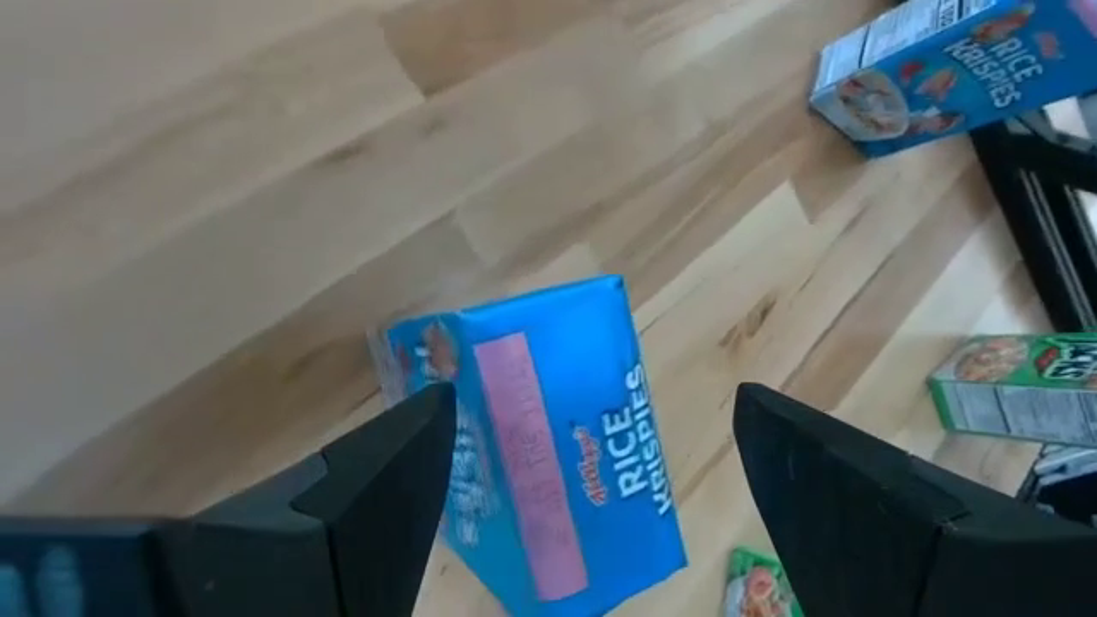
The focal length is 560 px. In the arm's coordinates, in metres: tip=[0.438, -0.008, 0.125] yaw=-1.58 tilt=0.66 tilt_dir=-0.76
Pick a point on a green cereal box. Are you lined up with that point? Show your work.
Green cereal box: at (1015, 383)
Where the gripper would land if lowered vertically: (584, 407)
Gap right in the image ≈ 0.361 m
Gap up in the image ≈ 0.000 m
Image right, in the arm's axes = (cos(yaw), sin(yaw)) = (cos(-1.58), sin(-1.58)) = (-0.009, -1.000)
Image up, in the arm's axes = (-sin(yaw), cos(yaw)) = (1.000, -0.009)
Move = gap right × image right + gap up × image up = 0.361 × (-0.009, -1.000) + 0.000 × (1.000, -0.009) = (-0.003, -0.361) m
New position = tip + move = (0.438, -0.008) + (-0.003, -0.361) = (0.435, -0.369) m
Length of the move = √((-0.003)² + (-0.361)²) = 0.361 m
Lined up (within 0.02 m)? 0.361 ≥ 0.02, so no
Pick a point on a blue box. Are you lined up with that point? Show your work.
Blue box: at (953, 62)
Where the gripper would land if lowered vertically: (584, 407)
Gap right in the image ≈ 0.252 m
Gap up in the image ≈ 0.168 m
Image right, in the arm's axes = (cos(yaw), sin(yaw)) = (cos(-1.58), sin(-1.58)) = (-0.009, -1.000)
Image up, in the arm's axes = (-sin(yaw), cos(yaw)) = (1.000, -0.009)
Move = gap right × image right + gap up × image up = 0.252 × (-0.009, -1.000) + 0.168 × (1.000, -0.009) = (0.166, -0.254) m
New position = tip + move = (0.438, -0.008) + (0.166, -0.254) = (0.604, -0.262) m
Length of the move = √(0.166² + (-0.254)²) = 0.303 m
Lined up (within 0.02 m)? 0.303 ≥ 0.02, so no
